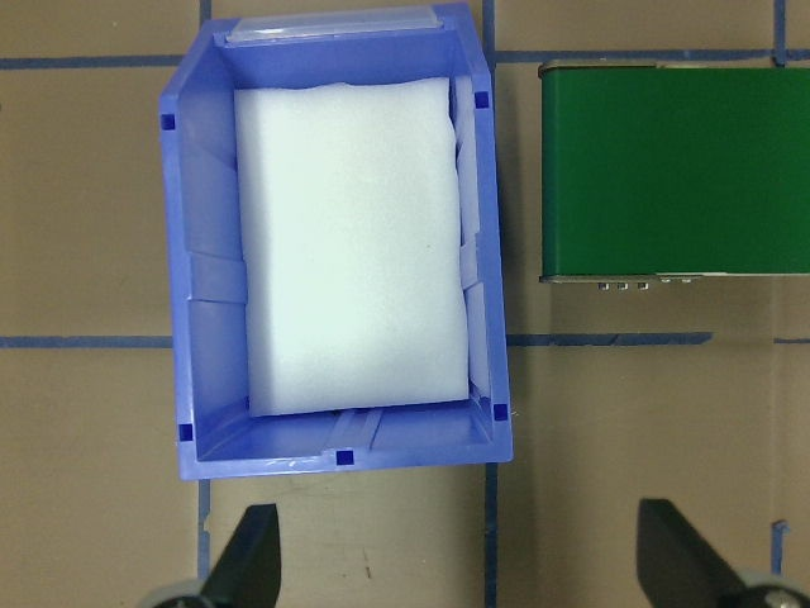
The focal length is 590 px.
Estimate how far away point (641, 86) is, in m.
0.418
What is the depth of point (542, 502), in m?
0.489
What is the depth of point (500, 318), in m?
0.351
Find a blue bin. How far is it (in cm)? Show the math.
Position in the image: (223, 442)
Edge pixels: (168, 250), (498, 231)
Size in pixels = √((498 - 168)² + (250 - 231)²) = 331 px
Actual size ≈ 20.1 cm
Distance from the camera = focal length × actual size / size in pixels = 590 × 20.1 / 331 = 35.8 cm
